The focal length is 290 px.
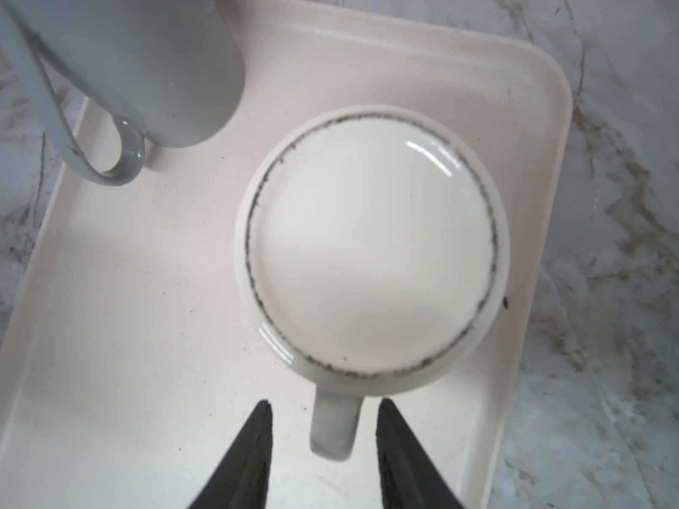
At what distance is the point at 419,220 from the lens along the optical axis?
8.2 centimetres

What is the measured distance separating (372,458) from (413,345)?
0.11 m

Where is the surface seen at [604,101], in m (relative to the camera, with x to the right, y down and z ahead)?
(0.146, -0.079, 0.164)

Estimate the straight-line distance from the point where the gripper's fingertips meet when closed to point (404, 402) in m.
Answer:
0.07

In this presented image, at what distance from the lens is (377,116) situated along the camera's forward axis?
0.08m

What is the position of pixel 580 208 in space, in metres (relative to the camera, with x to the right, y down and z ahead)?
(0.129, -0.023, 0.160)

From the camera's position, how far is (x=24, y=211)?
0.581ft

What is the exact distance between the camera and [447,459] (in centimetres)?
15.0

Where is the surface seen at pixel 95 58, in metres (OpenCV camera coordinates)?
(-0.097, -0.072, 0.107)

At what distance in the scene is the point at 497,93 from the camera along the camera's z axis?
16.4 cm

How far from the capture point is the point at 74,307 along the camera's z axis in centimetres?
16.7

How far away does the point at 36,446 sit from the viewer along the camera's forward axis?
161mm

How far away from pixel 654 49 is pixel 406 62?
5.27 inches

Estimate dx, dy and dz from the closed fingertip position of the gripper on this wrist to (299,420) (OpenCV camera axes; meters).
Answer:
(-0.018, 0.035, 0.060)

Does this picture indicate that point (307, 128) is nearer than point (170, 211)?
Yes

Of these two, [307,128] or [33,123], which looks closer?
[307,128]

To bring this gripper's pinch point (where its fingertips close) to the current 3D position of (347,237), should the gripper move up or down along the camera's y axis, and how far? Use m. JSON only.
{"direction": "up", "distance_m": 0.055}

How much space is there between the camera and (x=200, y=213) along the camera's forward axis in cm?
16.8

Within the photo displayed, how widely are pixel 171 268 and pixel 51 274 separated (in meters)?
0.08

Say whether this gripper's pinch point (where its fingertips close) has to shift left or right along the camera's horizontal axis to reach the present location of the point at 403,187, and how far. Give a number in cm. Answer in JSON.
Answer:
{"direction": "right", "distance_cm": 2.3}

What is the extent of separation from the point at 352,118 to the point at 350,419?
0.08 metres

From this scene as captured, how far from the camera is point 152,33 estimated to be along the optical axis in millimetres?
108

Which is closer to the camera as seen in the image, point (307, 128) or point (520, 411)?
point (307, 128)

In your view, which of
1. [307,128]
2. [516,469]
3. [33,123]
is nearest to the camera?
[307,128]

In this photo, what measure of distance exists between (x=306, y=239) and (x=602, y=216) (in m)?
0.17

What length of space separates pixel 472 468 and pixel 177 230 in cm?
20.3

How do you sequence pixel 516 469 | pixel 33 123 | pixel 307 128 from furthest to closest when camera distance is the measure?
pixel 33 123, pixel 516 469, pixel 307 128
